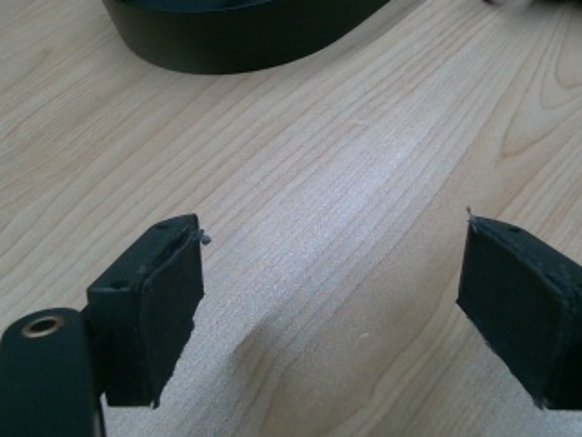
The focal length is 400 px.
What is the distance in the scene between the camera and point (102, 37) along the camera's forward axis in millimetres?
216

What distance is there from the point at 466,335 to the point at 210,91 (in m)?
0.14

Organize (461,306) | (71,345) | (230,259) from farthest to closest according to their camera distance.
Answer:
(230,259) > (461,306) > (71,345)

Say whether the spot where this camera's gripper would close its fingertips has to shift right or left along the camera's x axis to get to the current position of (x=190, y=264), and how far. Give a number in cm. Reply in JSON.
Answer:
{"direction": "left", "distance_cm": 3.4}

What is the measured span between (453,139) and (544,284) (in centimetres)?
9.4

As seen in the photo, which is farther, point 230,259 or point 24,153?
point 24,153

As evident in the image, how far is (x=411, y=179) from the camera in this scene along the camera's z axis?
14.2 cm

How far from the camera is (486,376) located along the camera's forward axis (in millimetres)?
105

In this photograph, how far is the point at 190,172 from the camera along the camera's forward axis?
0.514ft

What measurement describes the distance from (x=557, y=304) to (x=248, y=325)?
0.272 ft

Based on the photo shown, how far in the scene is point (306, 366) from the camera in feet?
0.37

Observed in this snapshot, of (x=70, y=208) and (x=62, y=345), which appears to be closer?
(x=62, y=345)

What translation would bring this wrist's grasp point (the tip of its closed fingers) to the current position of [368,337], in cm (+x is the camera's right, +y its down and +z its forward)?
(1.2, 2.7, 0.1)

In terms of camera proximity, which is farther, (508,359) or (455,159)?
(455,159)

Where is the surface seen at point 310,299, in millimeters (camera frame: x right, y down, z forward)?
(6, 25, 123)

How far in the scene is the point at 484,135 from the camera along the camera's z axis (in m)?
0.15

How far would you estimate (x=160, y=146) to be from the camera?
16.6 cm

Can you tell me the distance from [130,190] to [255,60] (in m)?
0.08

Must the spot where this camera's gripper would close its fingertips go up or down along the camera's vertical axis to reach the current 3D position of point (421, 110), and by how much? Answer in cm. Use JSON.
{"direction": "up", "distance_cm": 5.1}

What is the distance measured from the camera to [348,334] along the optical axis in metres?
0.12

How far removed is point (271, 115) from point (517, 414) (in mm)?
133

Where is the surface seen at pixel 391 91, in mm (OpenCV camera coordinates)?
(43, -53, 166)

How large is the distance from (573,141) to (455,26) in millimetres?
79

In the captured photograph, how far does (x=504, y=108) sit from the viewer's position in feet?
0.51

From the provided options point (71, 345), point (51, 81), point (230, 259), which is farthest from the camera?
point (51, 81)

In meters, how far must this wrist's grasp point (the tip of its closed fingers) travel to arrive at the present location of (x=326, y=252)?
0.02

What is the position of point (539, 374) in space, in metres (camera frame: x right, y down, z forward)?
(0.044, 0.028, 0.069)
